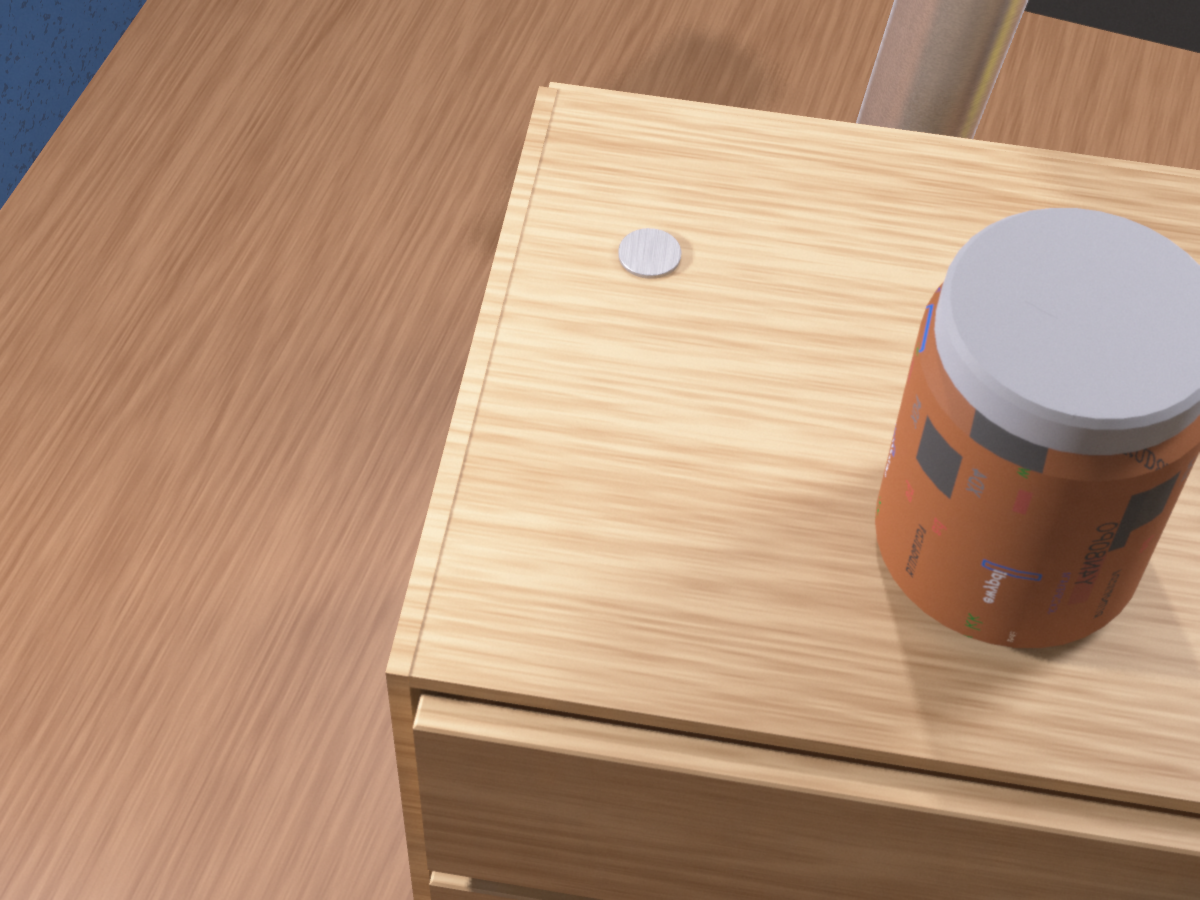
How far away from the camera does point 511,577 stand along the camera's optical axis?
1.992 feet

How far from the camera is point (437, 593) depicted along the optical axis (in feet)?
1.979

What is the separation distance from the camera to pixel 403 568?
1.013 m

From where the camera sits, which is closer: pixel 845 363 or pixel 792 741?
pixel 792 741

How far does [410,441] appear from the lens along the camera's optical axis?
1.059m

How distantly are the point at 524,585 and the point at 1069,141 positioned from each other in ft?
2.319

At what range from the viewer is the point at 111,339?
3.590 feet

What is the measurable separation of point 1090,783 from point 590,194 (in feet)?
0.876

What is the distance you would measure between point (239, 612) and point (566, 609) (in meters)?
0.430

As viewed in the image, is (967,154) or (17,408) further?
(17,408)

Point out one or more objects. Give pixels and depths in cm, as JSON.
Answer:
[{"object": "jar", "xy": [1044, 427], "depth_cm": 51.2}]

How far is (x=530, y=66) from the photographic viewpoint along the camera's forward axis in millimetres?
1227

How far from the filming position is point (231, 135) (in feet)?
3.893

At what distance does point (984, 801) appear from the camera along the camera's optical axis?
1.894ft

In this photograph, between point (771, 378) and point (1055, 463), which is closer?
point (1055, 463)

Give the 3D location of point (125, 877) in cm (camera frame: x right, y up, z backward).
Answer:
(-21.6, -19.5, -91.2)

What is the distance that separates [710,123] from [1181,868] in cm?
30.7

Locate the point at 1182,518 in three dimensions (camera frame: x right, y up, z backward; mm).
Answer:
(182, -21, -626)
